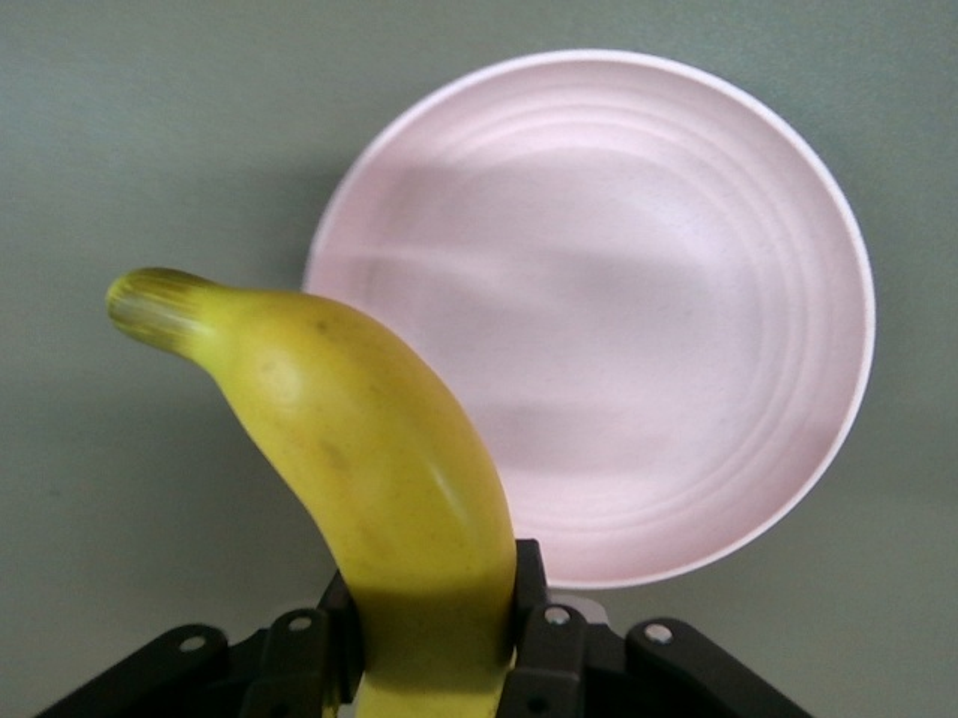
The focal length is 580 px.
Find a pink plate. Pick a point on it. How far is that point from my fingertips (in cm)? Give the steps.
Where the fingertips would meet: pixel (444, 572), depth ≈ 16.4 cm
Pink plate: pixel (609, 246), depth ≈ 20.8 cm
Ahead = object depth - fingertip depth = 20.8 - 16.4 = 4.4 cm
Right of the fingertips ≈ 5.7 cm
Down from the fingertips ≈ -10.1 cm
Straight-line distance = √(ahead² + right² + down²) = √(4.4² + 5.7² + (-10.1)²) = 12.4 cm
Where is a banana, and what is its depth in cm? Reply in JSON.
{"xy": [357, 425], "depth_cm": 11.3}
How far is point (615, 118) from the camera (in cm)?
19.0
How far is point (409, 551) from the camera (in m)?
0.117
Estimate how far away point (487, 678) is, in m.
0.126
